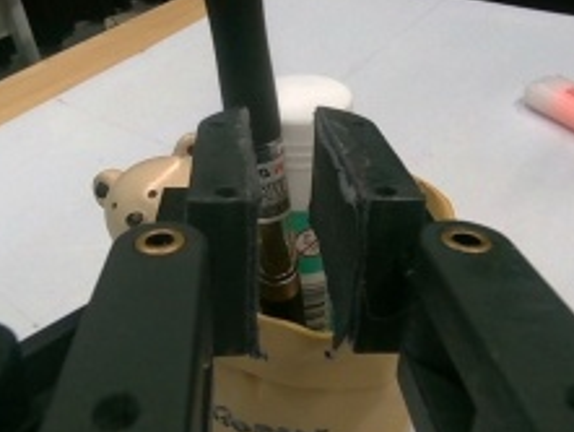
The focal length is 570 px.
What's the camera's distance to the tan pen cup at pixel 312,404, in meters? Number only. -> 0.136
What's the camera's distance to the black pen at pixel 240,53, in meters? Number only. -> 0.107
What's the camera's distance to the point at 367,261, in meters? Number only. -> 0.086
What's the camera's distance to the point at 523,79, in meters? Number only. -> 0.352
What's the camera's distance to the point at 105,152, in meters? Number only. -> 0.310
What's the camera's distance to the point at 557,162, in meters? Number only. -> 0.288
